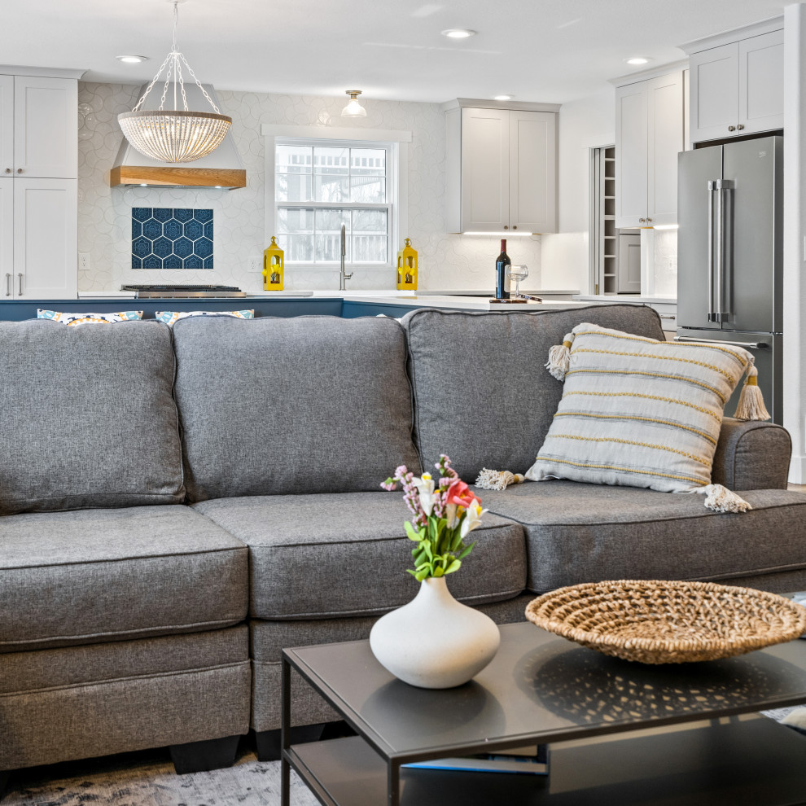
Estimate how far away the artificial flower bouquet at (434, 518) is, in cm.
134.2
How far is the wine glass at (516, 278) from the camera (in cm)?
474.6
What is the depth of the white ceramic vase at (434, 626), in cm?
134.8
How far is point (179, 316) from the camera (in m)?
3.795
